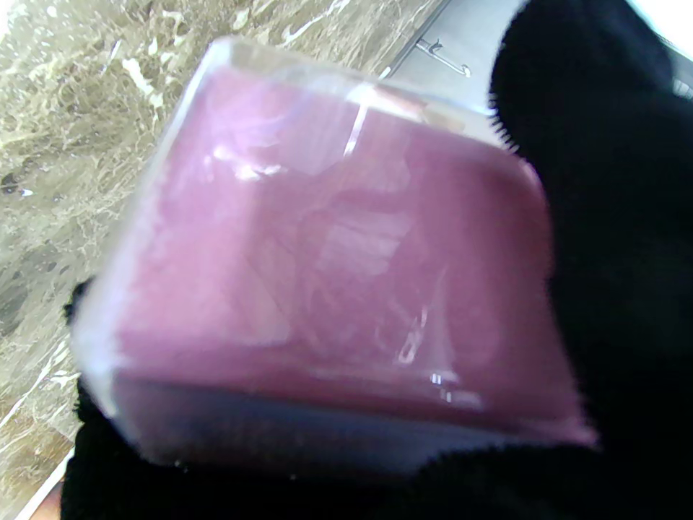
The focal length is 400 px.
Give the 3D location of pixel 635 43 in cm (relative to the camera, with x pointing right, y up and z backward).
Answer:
(4.6, 3.4, -6.2)

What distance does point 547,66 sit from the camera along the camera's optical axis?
0.07 m

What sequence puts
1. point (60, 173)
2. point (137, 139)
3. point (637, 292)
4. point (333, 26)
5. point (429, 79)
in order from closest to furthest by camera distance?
point (637, 292)
point (60, 173)
point (137, 139)
point (333, 26)
point (429, 79)

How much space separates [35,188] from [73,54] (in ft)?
0.20

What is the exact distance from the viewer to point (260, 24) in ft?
0.81

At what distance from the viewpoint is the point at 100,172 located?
0.20 meters

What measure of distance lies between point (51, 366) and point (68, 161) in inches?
7.09

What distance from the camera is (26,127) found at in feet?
0.49

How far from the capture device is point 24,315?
218mm

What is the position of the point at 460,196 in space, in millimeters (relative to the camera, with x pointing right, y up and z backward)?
(23, 13, -81)

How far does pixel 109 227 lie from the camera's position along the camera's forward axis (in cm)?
23.9

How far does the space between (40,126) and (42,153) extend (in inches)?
0.53

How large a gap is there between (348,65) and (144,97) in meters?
0.30

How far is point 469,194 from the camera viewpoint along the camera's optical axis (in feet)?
0.27

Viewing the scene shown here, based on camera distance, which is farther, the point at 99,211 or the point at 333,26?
the point at 333,26

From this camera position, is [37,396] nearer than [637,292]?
No

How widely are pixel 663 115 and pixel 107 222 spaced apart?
0.849 ft

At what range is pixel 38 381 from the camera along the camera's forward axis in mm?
278

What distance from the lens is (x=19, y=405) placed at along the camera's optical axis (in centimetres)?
27.4

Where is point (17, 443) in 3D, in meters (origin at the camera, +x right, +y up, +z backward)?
(-0.259, -0.144, -0.305)

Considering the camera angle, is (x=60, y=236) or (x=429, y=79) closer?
(x=60, y=236)

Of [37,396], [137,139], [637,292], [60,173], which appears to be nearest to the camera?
[637,292]

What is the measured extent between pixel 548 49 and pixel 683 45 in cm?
116.9
